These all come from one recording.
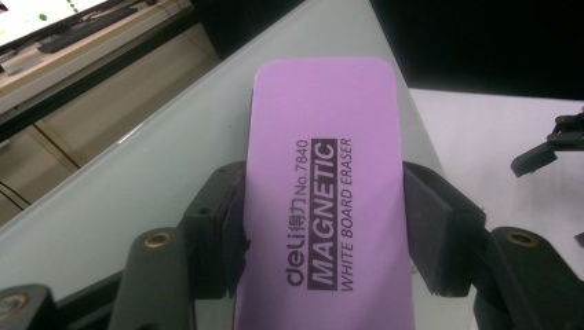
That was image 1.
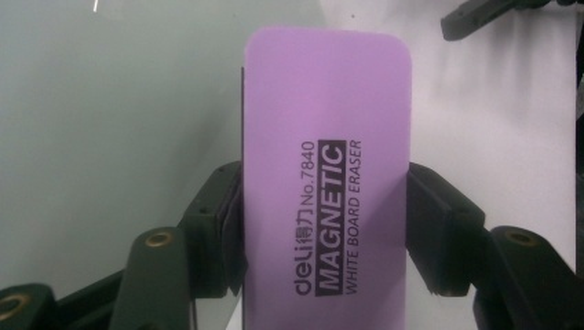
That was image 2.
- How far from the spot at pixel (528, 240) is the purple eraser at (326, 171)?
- ~1.8 inches.
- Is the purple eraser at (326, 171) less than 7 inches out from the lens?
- Yes.
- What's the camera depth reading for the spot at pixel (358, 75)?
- ~3.3 inches.
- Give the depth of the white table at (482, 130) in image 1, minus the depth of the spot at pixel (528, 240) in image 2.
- 14.6 inches.
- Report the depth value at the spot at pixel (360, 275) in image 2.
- ~3.1 inches.
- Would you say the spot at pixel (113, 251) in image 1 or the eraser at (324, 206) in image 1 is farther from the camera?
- The spot at pixel (113, 251) in image 1.
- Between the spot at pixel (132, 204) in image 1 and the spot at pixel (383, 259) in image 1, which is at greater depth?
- The spot at pixel (132, 204) in image 1.
